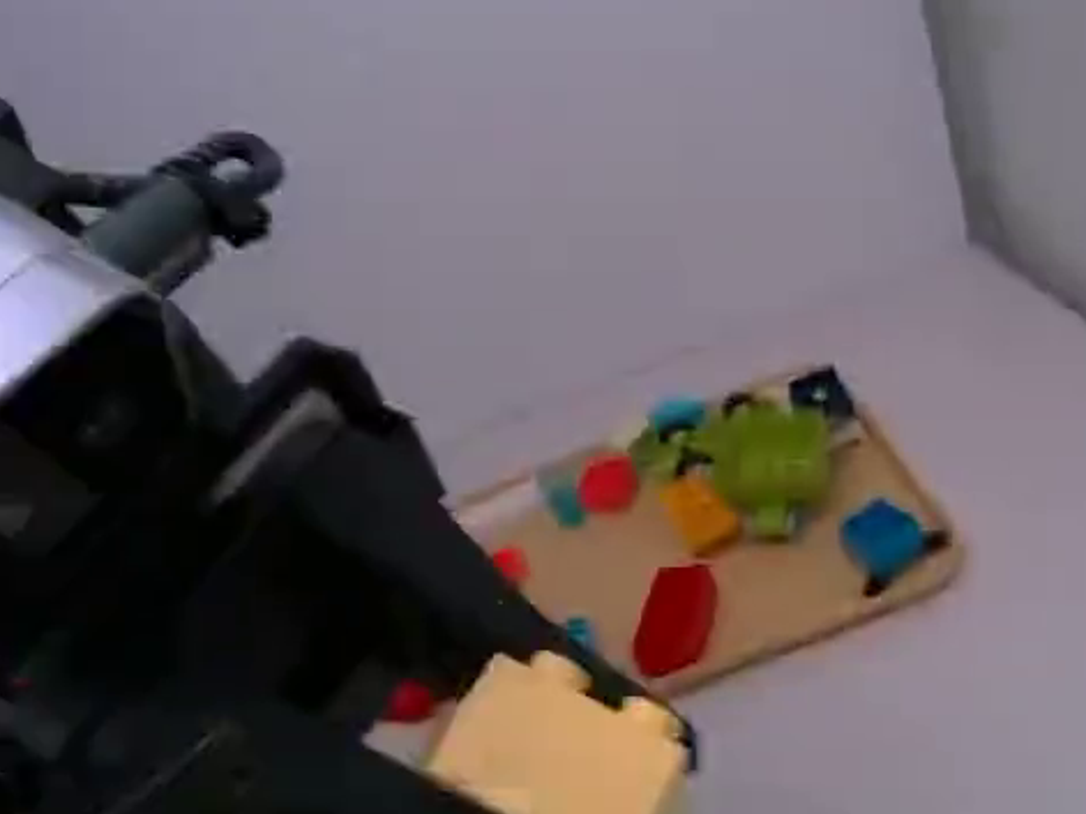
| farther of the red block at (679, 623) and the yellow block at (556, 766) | the red block |
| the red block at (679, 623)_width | 39 mm |
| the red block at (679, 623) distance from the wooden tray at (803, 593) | 72 mm |
